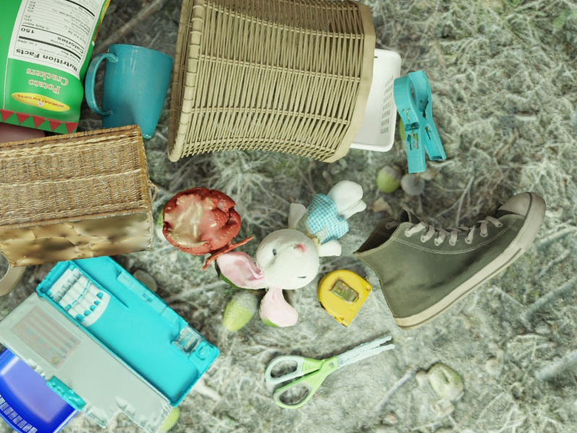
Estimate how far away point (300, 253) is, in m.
0.751
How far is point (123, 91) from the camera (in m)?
0.772
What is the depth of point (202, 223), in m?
0.745
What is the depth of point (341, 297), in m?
0.821
